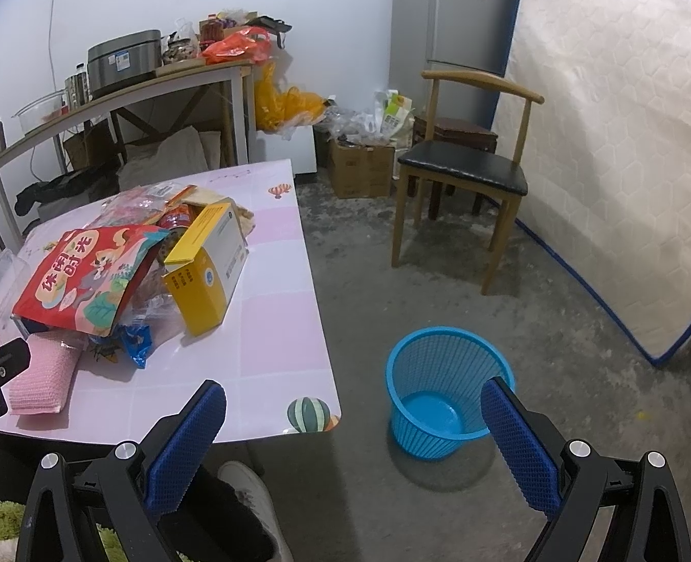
[request] Could you check which is nearer to the camera, pixel (143,264) or pixel (389,64)?
[reply] The nearer one is pixel (143,264).
[request] Find the depth of pixel (390,39). Report lengths in cm.
[reply] The depth is 169.6 centimetres.
[request] How much is the distance from pixel (143,264) to pixel (371,547)? Report lengths in cm.
[reply] Estimated: 62.3 centimetres.
[request] Find the distance between pixel (340,265) and the camera. Report lengths in cm.
[reply] Close to 114.8 centimetres.
[request] Is pixel (371,547) further away from the camera than pixel (483,164)? True or false?
[reply] False.
[request] How far is pixel (194,106) from me, looking through this camera? Report lengths in cm.
[reply] The depth is 144.7 centimetres.
[request] how far away is pixel (389,64) from pixel (340,265)
Report lengths in cm.
[reply] Roughly 163.7 centimetres.
